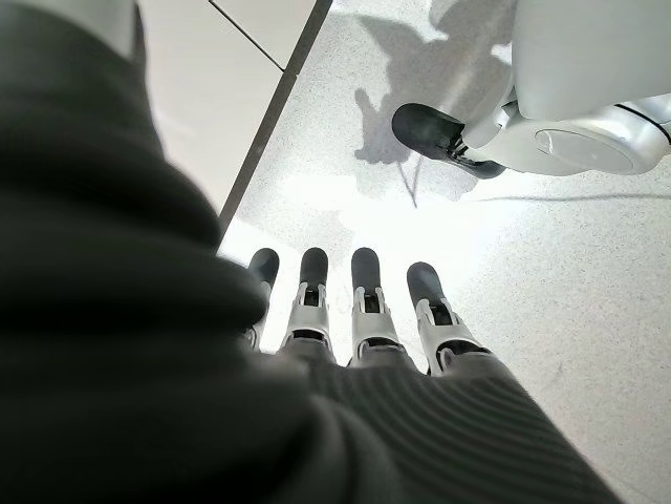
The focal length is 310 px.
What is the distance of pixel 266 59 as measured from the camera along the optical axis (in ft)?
1.376

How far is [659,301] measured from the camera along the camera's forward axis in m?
0.487

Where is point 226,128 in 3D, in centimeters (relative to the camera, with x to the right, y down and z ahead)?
(-11.4, -17.6, 43.2)

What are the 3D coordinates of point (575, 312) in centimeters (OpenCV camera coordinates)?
(45.3, 9.7, 52.6)

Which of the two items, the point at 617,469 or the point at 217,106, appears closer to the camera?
the point at 217,106

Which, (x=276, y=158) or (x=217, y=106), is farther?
(x=276, y=158)

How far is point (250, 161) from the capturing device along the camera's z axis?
551 mm

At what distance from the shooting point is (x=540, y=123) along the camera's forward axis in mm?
227

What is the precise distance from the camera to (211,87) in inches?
14.28

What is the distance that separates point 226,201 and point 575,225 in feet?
1.908

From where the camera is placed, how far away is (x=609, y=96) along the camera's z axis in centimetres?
16.2

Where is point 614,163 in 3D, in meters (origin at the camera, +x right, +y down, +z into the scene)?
(0.221, -0.067, 0.221)

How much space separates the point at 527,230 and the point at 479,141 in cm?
27.5

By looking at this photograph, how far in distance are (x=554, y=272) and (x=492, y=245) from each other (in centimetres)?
10.8

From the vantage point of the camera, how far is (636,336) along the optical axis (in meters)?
0.505

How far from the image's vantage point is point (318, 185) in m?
0.576

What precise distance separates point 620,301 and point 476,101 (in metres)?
0.405

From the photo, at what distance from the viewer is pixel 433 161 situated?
0.531 metres

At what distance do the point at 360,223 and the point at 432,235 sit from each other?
0.130 meters

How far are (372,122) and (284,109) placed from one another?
15.9 cm
